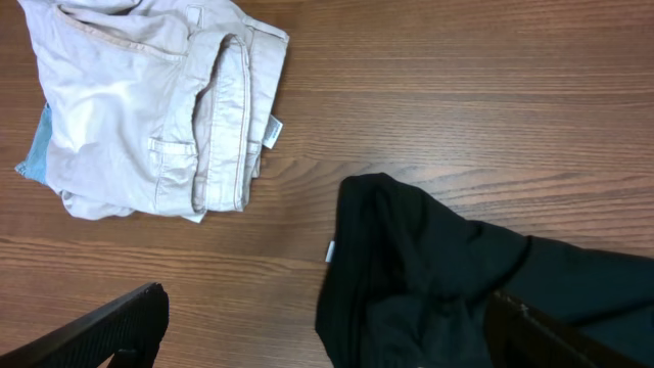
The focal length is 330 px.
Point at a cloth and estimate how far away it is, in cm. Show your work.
Location: (159, 67)
Edge pixels: (51, 110), (270, 110)
Size in the image = 270 − 51 = 219 px
Actual size ≈ 25.4 cm
Distance = focal length × actual size ÷ size in the image = 330 × 25.4 ÷ 219 = 38.3 cm
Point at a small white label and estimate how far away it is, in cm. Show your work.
Location: (273, 129)
Edge pixels: (268, 147), (276, 120)
Size in the image = √((276 − 268)² + (147 − 120)²) = 28 px
Actual size ≈ 3.6 cm
Distance = focal length × actual size ÷ size in the image = 330 × 3.6 ÷ 28 = 42.4 cm
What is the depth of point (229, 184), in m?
0.347
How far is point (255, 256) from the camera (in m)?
0.411
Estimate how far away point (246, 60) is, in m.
0.354
